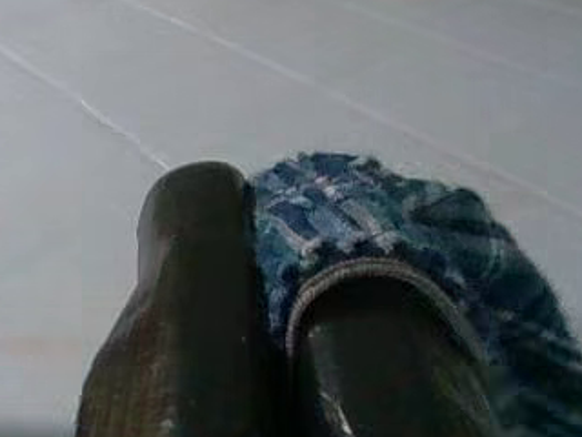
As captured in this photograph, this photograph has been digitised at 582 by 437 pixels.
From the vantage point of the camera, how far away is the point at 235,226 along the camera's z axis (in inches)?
3.10

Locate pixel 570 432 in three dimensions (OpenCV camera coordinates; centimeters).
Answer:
(3.0, 2.3, 8.6)

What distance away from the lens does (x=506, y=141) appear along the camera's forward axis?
367mm

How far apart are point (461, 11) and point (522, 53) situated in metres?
0.078

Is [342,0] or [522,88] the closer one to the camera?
[522,88]

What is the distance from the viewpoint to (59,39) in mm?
460

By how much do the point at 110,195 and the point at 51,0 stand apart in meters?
0.279

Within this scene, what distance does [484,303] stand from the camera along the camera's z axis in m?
0.085

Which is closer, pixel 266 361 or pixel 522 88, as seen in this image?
pixel 266 361

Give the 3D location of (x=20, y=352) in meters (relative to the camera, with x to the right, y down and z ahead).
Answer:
(-0.087, 0.043, 0.233)

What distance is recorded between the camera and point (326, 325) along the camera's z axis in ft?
0.215

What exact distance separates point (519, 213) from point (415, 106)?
0.330 ft

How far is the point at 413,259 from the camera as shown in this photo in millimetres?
73

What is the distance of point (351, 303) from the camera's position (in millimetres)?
67

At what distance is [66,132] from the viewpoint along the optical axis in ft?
1.168

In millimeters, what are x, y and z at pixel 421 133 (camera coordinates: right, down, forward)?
(63, -41, 368)

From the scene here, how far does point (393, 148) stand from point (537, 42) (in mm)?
178

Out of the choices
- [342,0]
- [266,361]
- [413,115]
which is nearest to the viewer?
[266,361]

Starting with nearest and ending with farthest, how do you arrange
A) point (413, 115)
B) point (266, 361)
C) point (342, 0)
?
point (266, 361) → point (413, 115) → point (342, 0)

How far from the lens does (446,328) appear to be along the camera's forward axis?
6.9 centimetres

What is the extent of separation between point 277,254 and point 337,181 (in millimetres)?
16

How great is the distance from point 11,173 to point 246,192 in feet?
0.861
